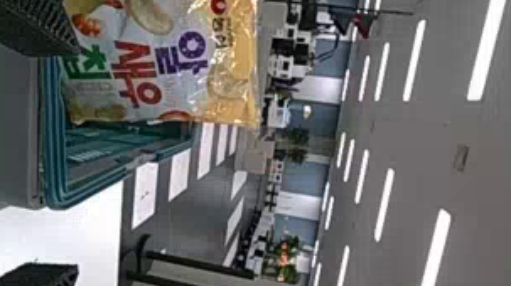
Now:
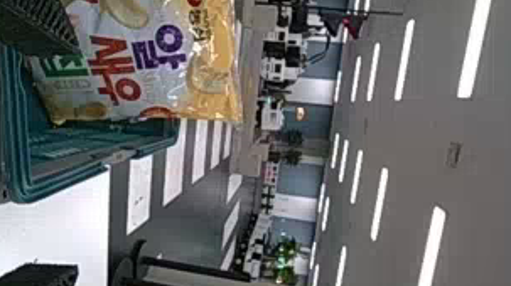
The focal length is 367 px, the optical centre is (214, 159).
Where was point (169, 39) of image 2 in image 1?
[192, 46]
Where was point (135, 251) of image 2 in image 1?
[140, 245]
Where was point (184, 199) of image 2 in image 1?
[189, 195]
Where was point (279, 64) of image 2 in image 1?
[287, 62]
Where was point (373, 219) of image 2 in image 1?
[377, 220]
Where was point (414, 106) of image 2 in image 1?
[422, 108]
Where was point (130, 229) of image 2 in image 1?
[136, 224]
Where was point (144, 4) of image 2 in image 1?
[169, 11]
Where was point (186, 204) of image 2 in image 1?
[191, 200]
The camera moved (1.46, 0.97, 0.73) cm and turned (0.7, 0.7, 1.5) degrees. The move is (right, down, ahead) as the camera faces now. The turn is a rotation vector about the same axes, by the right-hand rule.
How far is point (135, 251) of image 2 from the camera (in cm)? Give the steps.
In image 1: (140, 245)
Lens distortion: small
Corrected for the turn = (140, 245) rotated by (-0.7, -0.7, -1.5) degrees = (137, 252)
Disparity in x = 137 - 135 = 2 px, too small to triangulate
Depth by eye ~ 280.1 cm
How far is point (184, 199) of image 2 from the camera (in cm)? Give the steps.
In image 1: (189, 195)
Lens distortion: small
Corrected for the turn = (189, 195) rotated by (-0.7, -0.7, -1.5) degrees = (185, 200)
Disparity in x = 185 - 184 = 1 px, too small to triangulate
Depth by eye ~ 397.6 cm
